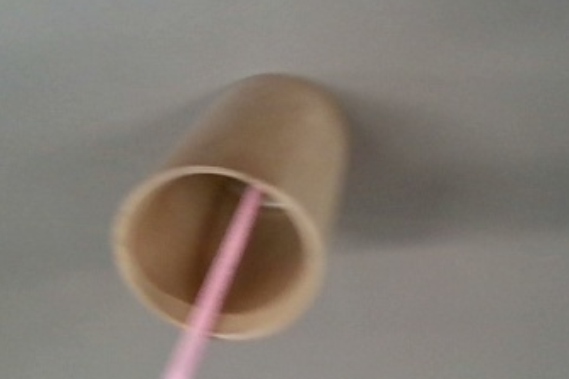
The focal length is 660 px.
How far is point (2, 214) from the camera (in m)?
0.430
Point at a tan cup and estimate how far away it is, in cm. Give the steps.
Pixel: (272, 135)
Edges: (179, 145), (321, 277)
Span in the image = sqrt((321 - 179)**2 + (277 - 145)**2) = 194 px
Physical span ~ 8.5 cm
Depth = focal length * physical span / span in the image = 660 * 8.5 / 194 = 28.9 cm
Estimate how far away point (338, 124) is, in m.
0.365
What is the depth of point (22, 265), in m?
0.449
